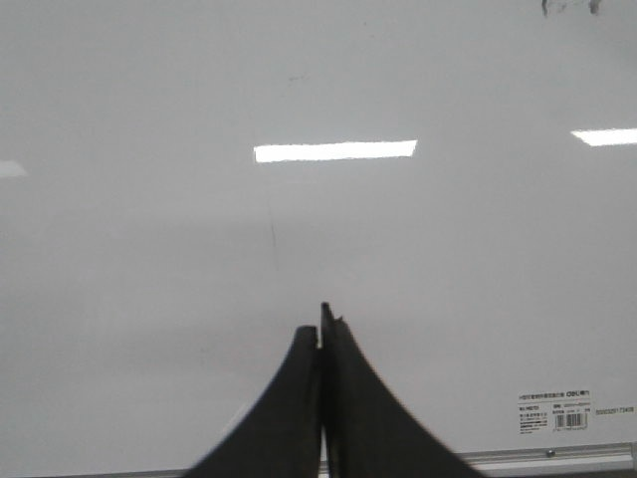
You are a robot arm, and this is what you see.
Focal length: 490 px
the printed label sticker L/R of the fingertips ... right
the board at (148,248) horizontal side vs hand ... left
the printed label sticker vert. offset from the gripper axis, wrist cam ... 15.6 cm down
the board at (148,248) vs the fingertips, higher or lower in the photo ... higher
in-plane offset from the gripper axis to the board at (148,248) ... 10.8 cm left; 4.9 cm down
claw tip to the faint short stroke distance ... 19.6 cm
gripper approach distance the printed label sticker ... 16.5 cm
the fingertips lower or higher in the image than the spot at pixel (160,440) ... higher
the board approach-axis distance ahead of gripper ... 18.4 cm
